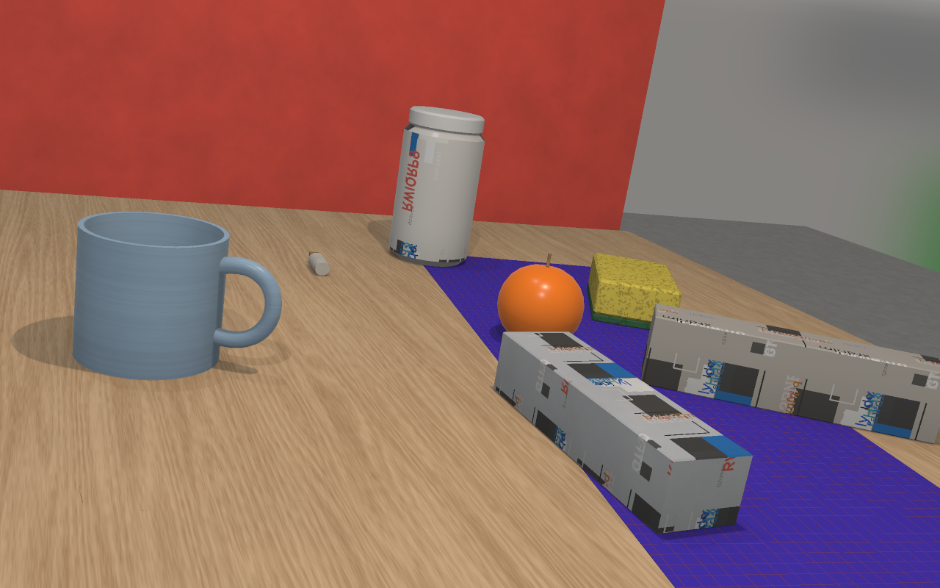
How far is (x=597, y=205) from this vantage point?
121.2cm

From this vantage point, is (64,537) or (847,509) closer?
(64,537)

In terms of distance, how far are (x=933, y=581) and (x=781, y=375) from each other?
0.20m

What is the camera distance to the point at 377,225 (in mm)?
1005

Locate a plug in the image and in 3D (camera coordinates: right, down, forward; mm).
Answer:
(318, 263), at (-125, -25, 778)

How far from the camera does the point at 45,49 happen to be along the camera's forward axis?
35.92 inches

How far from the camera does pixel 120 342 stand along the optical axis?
51.8cm

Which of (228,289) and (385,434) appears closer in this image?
(385,434)

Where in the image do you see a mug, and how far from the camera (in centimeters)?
[158, 295], 51.4 centimeters

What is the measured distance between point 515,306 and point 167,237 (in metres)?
0.24

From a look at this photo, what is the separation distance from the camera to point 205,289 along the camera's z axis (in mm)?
532

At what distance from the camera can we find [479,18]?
1074mm

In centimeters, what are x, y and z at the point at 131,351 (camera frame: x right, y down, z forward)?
(-18.6, 3.2, 52.0)

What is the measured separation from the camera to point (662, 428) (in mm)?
469

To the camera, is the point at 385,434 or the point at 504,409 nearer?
the point at 385,434

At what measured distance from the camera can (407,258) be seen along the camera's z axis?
86.8 cm

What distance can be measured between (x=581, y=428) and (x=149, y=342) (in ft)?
0.79

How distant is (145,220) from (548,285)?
27.0 centimetres

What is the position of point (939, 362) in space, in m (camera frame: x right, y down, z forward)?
(0.313, 0.046, 0.629)
